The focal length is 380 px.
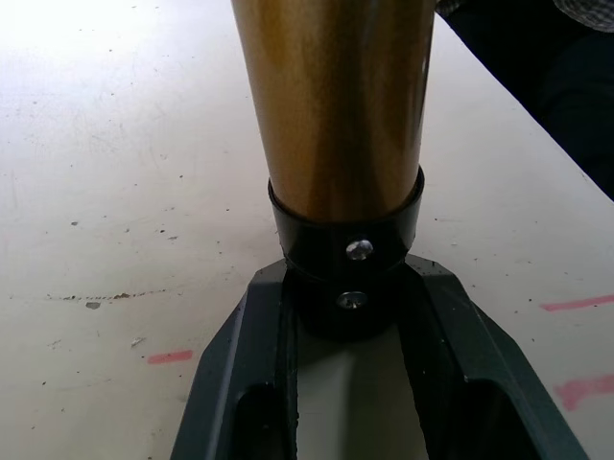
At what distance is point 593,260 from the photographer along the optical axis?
106 mm

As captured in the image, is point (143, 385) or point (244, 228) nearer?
point (143, 385)

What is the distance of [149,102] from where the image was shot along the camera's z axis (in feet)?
0.599

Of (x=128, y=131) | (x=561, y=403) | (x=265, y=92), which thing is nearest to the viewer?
(x=265, y=92)

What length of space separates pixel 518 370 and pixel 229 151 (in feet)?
0.408

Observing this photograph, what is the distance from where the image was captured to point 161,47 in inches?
8.88

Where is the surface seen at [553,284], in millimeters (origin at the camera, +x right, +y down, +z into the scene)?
(67, 15, 102)

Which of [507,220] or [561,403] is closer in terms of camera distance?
[561,403]

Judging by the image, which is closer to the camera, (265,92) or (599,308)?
(265,92)

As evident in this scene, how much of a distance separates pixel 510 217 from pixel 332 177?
8.3cm

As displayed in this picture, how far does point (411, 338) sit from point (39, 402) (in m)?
0.089

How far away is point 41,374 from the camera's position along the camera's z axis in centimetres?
9.4

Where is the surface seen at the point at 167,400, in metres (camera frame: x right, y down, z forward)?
(-0.033, 0.040, 0.087)

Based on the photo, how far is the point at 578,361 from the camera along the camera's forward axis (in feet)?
0.287

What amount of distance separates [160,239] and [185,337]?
38 mm

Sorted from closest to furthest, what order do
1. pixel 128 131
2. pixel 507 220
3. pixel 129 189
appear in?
pixel 507 220, pixel 129 189, pixel 128 131

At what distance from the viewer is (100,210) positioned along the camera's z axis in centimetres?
13.3

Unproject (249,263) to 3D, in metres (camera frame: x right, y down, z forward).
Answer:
(-0.017, 0.010, 0.112)

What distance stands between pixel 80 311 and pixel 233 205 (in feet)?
0.183

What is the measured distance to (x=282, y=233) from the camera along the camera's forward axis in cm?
7.7

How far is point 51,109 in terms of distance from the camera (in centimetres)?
18.3

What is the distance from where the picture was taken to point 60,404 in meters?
0.088

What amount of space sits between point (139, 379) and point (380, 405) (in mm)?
58
